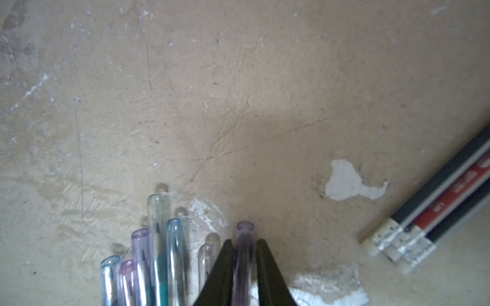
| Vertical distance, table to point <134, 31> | 0.0 cm |
